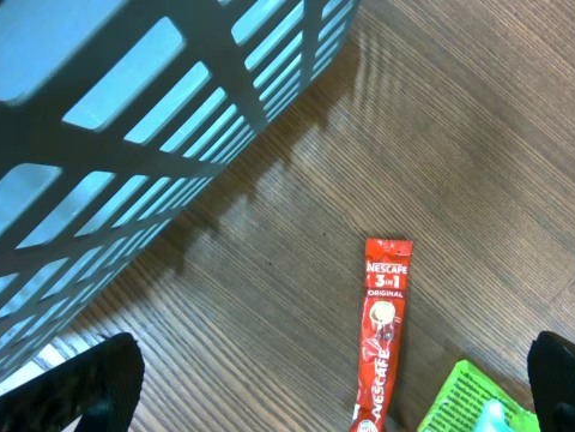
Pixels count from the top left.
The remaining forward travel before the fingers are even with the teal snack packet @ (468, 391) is 12.8 cm.
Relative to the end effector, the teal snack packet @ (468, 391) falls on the right.
